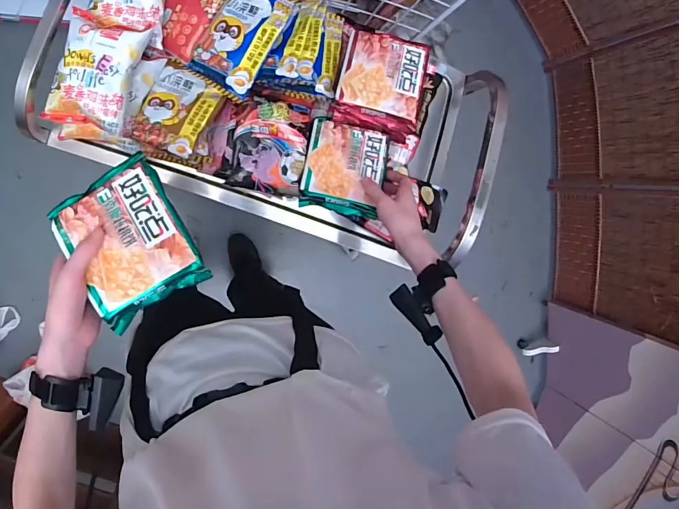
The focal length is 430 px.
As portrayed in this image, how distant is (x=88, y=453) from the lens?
792 mm

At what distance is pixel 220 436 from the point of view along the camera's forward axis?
0.307 meters

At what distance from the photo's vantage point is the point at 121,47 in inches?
18.56

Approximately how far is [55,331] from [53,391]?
0.063 metres

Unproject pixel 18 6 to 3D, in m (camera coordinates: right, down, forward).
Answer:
(-0.982, -0.819, 0.896)

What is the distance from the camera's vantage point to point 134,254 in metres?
0.380

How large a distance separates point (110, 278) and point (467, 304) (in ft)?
1.305

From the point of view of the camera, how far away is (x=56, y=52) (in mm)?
479

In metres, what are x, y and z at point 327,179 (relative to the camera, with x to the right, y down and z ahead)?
(-0.017, -0.113, 0.641)

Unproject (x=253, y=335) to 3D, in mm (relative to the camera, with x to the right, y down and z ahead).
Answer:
(-97, 94, 475)

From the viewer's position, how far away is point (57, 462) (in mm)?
322

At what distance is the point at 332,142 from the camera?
642mm

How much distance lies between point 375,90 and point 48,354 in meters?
0.535

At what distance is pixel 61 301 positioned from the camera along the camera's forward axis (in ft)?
1.116

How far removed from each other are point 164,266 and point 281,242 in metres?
1.019

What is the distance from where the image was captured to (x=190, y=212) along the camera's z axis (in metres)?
1.322
